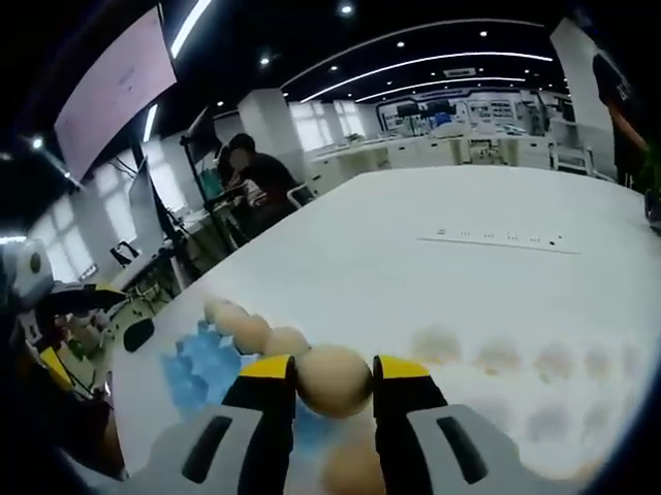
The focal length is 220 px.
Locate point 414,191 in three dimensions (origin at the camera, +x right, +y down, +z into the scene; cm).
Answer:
(22.7, -18.2, 56.9)

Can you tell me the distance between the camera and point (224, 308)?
0.776ft

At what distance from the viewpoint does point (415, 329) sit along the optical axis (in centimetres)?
19.8

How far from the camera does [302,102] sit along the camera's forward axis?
4.88 metres

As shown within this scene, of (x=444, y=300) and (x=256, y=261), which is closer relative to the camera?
(x=444, y=300)

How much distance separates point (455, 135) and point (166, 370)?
2832 millimetres

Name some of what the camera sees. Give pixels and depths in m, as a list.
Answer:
- white tray [485, 404]: 0.090 m
- blue tray [198, 373]: 0.164 m
- tan egg [333, 378]: 0.085 m
- thin printed strip [498, 240]: 0.267 m

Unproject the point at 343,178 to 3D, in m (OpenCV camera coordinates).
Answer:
(0.132, -1.104, 3.008)

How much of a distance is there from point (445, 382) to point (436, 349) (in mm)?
31

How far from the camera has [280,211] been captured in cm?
170.8

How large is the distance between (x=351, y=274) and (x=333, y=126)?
6513 millimetres

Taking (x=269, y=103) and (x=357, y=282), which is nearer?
(x=357, y=282)

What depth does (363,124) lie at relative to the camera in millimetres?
5631

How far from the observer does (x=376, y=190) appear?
67.4 cm

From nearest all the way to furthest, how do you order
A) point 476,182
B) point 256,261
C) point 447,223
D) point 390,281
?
1. point 390,281
2. point 447,223
3. point 256,261
4. point 476,182

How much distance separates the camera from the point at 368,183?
790 mm

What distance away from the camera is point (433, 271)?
26.5 cm

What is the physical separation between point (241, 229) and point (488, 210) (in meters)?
1.95
